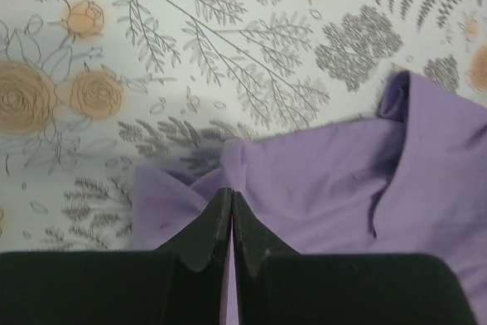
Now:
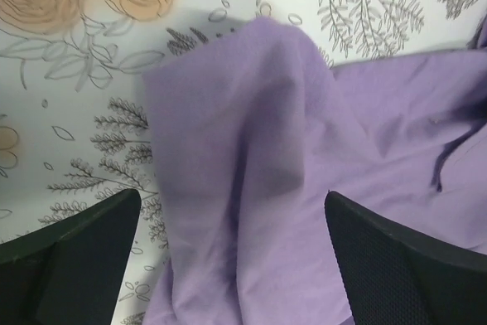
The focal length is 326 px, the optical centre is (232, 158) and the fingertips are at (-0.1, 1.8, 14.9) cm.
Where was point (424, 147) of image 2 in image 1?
[348, 202]
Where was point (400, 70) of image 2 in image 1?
[316, 138]
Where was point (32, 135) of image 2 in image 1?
[14, 210]
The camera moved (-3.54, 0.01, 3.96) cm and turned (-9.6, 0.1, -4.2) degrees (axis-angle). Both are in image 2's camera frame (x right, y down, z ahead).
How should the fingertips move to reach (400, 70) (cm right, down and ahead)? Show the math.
Match in image 1: (316, 138)
Lens distortion: small
Corrected for the turn = (316, 138) rotated by (9.6, -0.1, 4.2) degrees = (321, 89)
Disparity in x = 321 - 400 = -79 px
Pixels from centre = 321 - 232 = 89 px
Depth = (focal length * move right - pixels from centre * move ahead) / disparity = (326 * (-3.54) - 89 * 3.96) / (-79) = (-1154.04 - 352.44) / (-79) = -1506.48 / (-79) = 19.1 cm
Right of the camera = (x - centre x) * depth / focal length = (400 - 232) * 19.1 / 326 = 9.8 cm
Down from the camera = (y - centre y) * depth / focal length = (70 - 158) * 19.1 / 326 = -5.2 cm
Offset = (right, down, depth) - fingertips = (9.8, -5.2, 19.1) - (-0.1, 1.8, 14.9) = (9.9, -7.0, 4.2) cm
Would closing now pinch that exact spot? no
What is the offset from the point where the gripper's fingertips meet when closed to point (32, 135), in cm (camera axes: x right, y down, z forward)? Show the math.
Match in image 1: (14, 210)
Lens distortion: small, but there's too little parallax to triangulate reliably
Depth ~ 14.2 cm
Right of the camera = (x - centre x) * depth / focal length = (32 - 232) * 14.2 / 326 = -8.7 cm
Down from the camera = (y - centre y) * depth / focal length = (135 - 158) * 14.2 / 326 = -1.0 cm
Offset = (right, down, depth) - fingertips = (-8.7, -1.0, 14.2) - (-0.1, 1.8, 14.9) = (-8.6, -2.8, -0.7) cm
Would closing now pinch that exact spot? no
